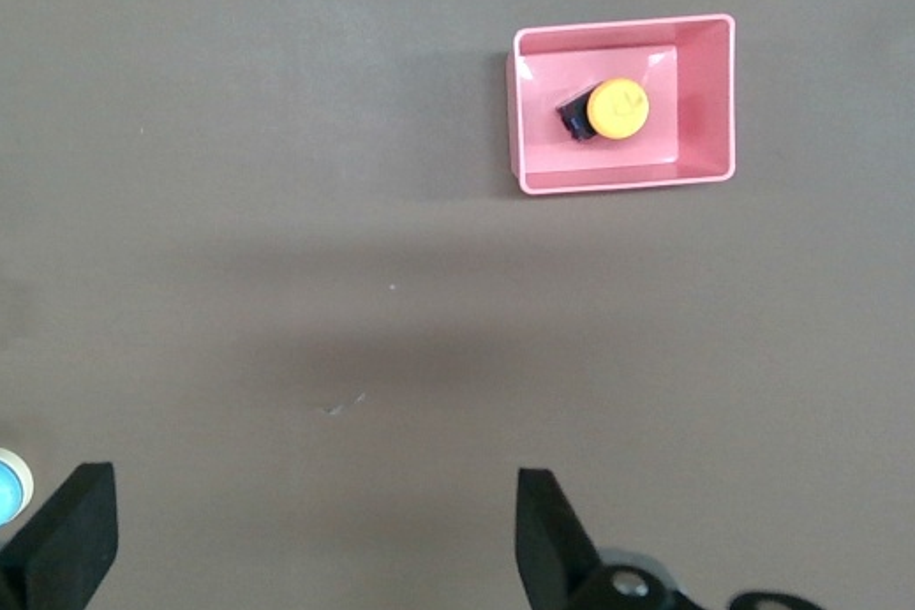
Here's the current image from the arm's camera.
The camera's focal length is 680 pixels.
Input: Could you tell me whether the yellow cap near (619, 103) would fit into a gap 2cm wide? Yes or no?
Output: no
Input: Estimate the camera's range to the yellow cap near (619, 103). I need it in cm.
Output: That's 43.8cm.
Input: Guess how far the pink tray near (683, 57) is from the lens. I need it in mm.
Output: 502mm, roughly.
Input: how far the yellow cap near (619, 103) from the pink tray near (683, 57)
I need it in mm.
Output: 107mm
